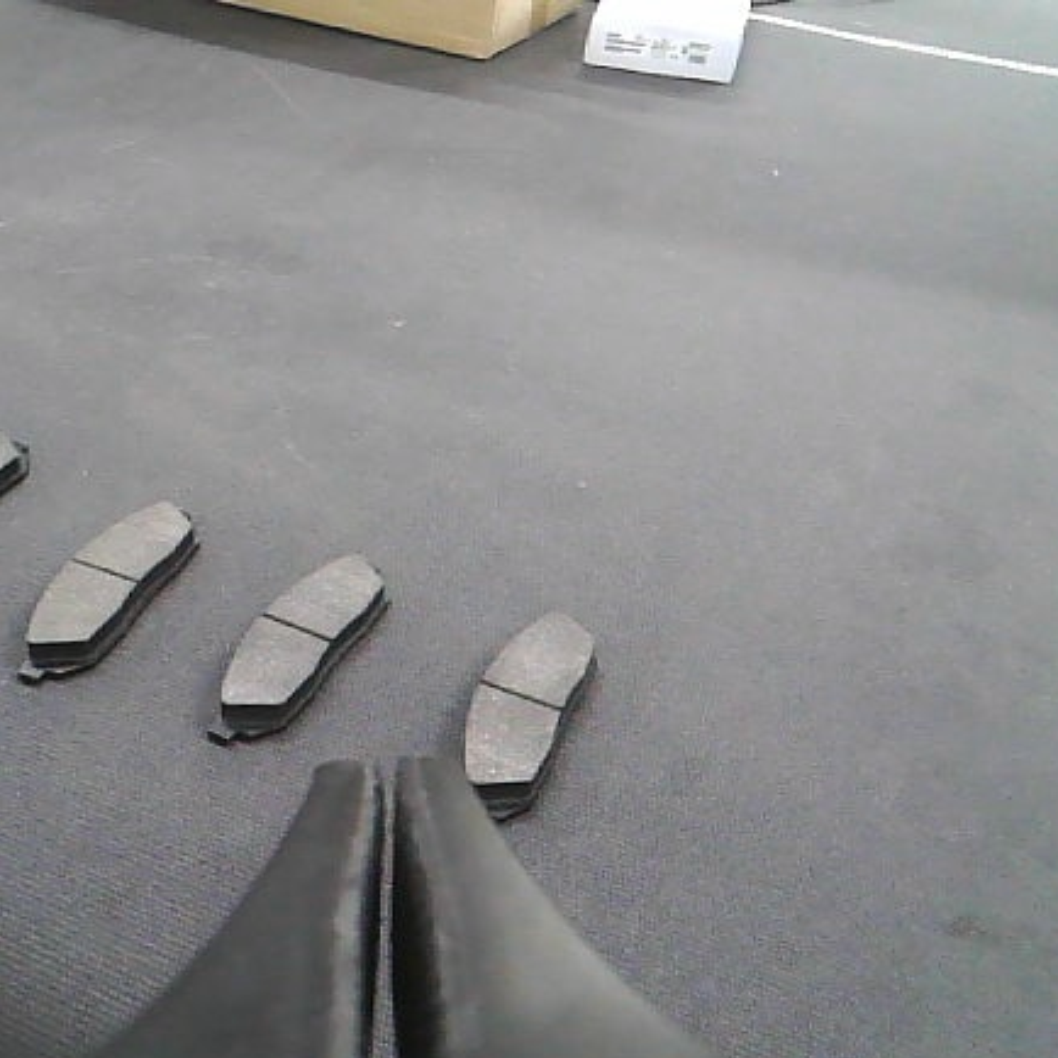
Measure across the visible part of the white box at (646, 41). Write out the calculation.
Actual size ~ 14.1 cm
Edge pixels: (588, 41), (742, 41)
Size in the image = 742 - 588 = 154 px
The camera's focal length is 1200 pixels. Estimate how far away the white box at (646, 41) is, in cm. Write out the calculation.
Depth = focal length * actual size / size in the image = 1200 * 14.1 / 154 = 109.9 cm
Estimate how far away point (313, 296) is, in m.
0.733
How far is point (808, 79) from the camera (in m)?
1.174
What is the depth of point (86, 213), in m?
0.807
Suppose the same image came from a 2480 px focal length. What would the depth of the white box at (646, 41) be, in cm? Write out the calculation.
Depth = focal length * actual size / size in the image = 2480 * 14.1 / 154 = 227.1 cm
